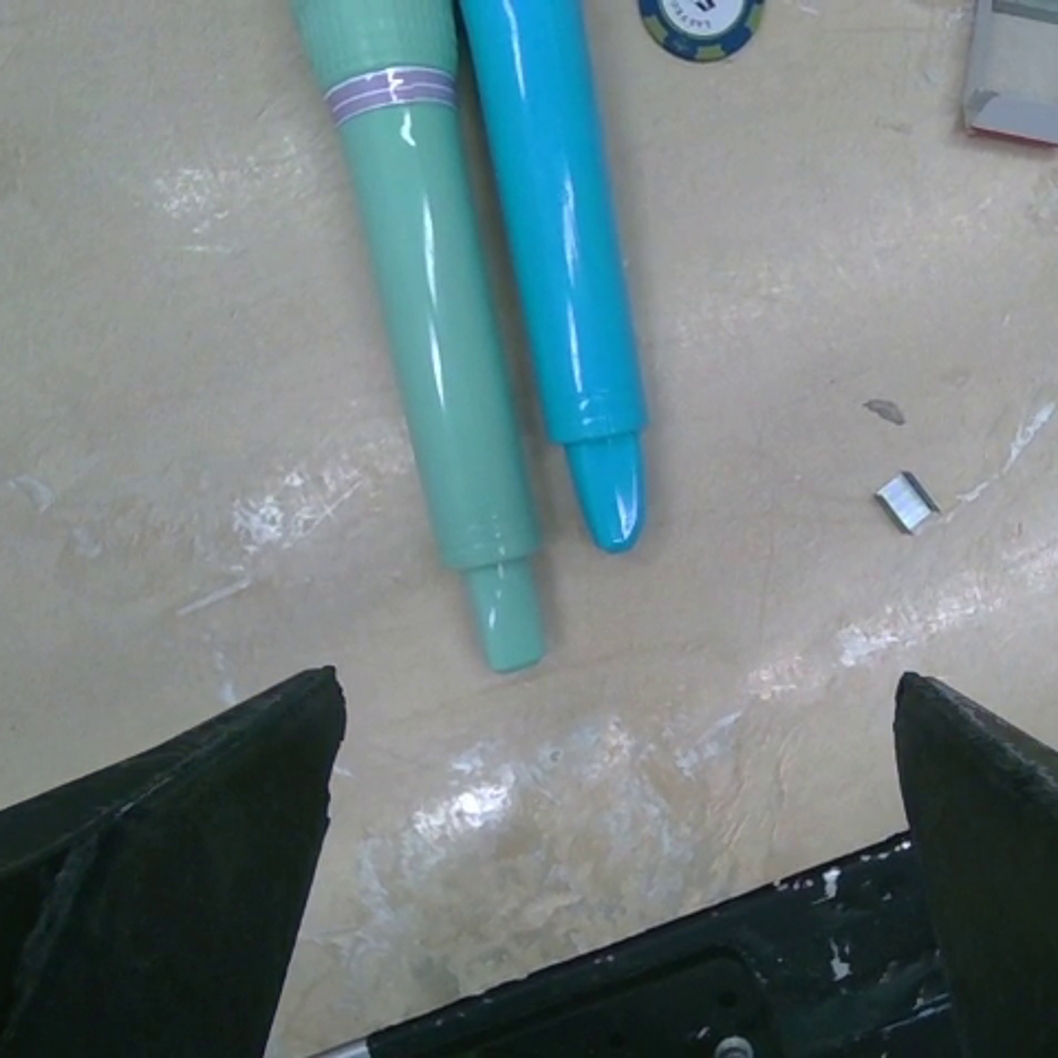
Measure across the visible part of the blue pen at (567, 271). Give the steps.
Physical span ≈ 3.1 cm
Endpoints: (516, 279), (620, 263)
Apparent span = √((620 - 516)² + (279 - 263)²) = 105 px
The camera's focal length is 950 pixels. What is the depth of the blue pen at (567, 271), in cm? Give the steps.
Depth = focal length · physical span / apparent span = 950 · 3.1 / 105 = 28.0 cm
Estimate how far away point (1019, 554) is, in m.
0.322
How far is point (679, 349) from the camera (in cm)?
30.8
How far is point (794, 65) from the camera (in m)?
0.300
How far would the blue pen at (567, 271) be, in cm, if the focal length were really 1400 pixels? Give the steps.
Depth = focal length · physical span / apparent span = 1400 · 3.1 / 105 = 41.3 cm
